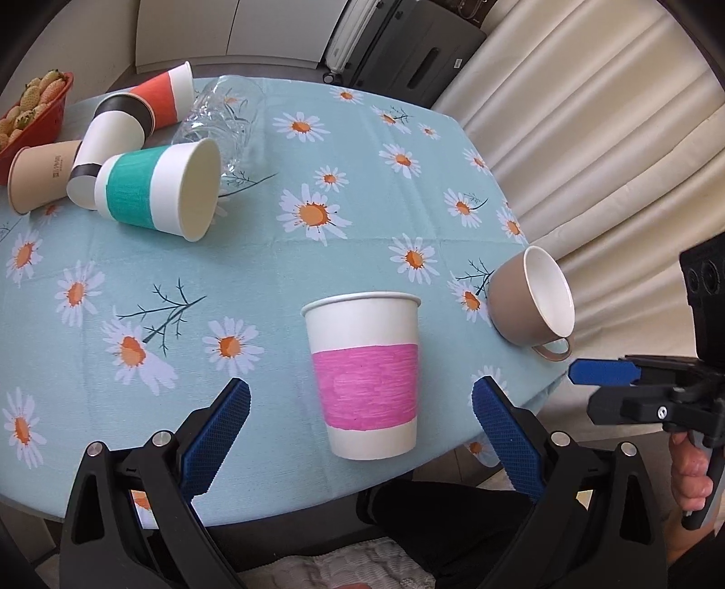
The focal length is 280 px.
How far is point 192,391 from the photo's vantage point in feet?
0.502

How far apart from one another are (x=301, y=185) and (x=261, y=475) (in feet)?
0.806

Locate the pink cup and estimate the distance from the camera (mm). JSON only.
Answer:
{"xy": [364, 376], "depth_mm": 141}

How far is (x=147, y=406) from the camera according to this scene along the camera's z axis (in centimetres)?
13.5

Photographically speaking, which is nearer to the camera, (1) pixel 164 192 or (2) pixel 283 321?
(1) pixel 164 192

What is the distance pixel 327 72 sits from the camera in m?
1.038

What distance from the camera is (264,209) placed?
0.222m

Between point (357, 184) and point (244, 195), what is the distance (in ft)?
0.388

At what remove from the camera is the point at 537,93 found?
0.608 metres

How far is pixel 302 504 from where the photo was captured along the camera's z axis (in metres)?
0.153

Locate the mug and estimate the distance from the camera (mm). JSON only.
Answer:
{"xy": [530, 296], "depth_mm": 218}

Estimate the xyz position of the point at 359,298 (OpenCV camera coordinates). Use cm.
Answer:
(-0.3, -0.3, 14.2)

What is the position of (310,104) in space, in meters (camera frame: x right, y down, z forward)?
(-0.072, -0.267, 0.302)

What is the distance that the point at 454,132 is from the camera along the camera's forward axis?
16.92 inches

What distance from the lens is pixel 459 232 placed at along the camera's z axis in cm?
31.3

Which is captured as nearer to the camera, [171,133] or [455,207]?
[171,133]

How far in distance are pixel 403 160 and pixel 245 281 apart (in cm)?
25.2

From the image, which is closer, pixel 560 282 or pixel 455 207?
pixel 560 282

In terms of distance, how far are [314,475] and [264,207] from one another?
216 millimetres
